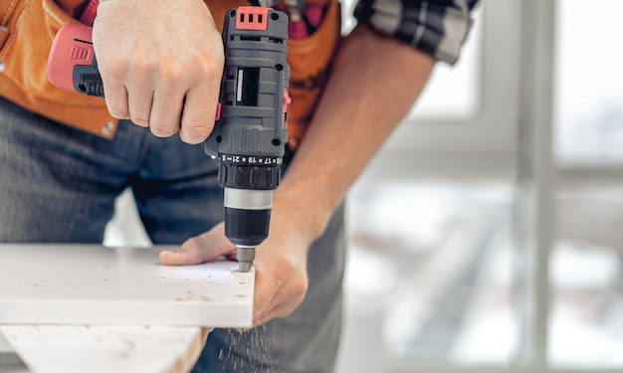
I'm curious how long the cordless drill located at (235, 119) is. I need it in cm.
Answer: 21.0 centimetres.
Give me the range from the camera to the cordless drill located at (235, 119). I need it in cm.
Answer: 93.5 centimetres.
